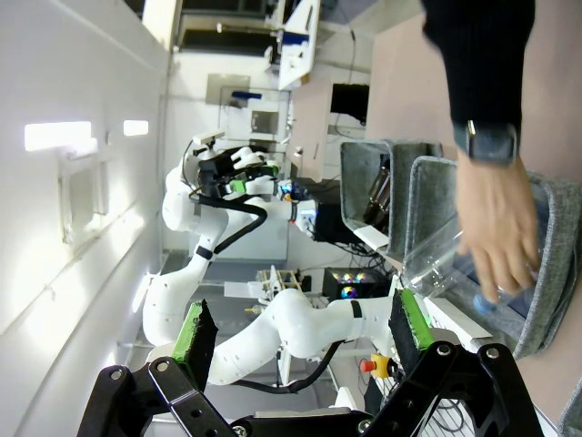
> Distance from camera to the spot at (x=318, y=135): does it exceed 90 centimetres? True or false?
True.
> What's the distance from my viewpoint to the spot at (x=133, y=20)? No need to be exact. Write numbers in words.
Three hundred seventeen centimetres.
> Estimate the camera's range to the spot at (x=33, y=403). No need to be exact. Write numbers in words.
One hundred forty-nine centimetres.
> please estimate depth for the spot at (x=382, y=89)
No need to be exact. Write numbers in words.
Eighty-three centimetres.
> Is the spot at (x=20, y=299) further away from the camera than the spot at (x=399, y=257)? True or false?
True.
